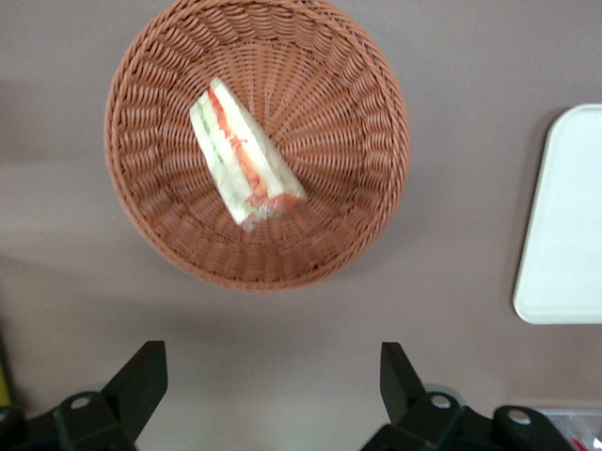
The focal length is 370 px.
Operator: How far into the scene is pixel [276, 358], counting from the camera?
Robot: ~49.5 cm
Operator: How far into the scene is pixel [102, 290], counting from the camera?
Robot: ~46.0 cm
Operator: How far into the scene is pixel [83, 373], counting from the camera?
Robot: ~50.3 cm
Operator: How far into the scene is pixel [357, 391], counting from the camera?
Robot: ~51.4 cm
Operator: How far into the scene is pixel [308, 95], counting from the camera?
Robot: ~36.9 cm
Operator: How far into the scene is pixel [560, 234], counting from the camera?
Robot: ~43.5 cm
